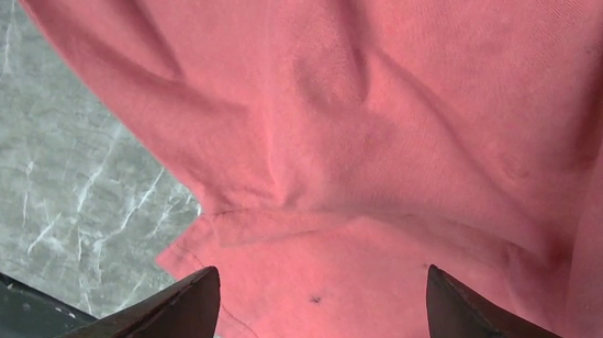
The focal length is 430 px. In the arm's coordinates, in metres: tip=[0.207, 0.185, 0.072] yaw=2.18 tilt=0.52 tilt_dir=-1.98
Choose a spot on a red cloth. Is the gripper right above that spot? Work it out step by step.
Red cloth: pixel (369, 122)
Going straight down, the gripper lands at: (362, 213)
Gap right in the image: about 0.003 m
Gap up in the image: about 0.042 m
Image right, in the arm's axes = (cos(yaw), sin(yaw)) = (cos(2.18), sin(2.18)) = (-0.572, 0.820)
Image up, in the arm's axes = (-sin(yaw), cos(yaw)) = (-0.820, -0.572)
Move = gap right * image right + gap up * image up = 0.003 * (-0.572, 0.820) + 0.042 * (-0.820, -0.572) = (-0.036, -0.022) m
New position = tip + move = (0.207, 0.185) + (-0.036, -0.022) = (0.171, 0.163) m
Distance to move = sqrt((-0.036)^2 + (-0.022)^2) = 0.042 m
Lined up (within 0.02 m)? 0.042 >= 0.02, so no
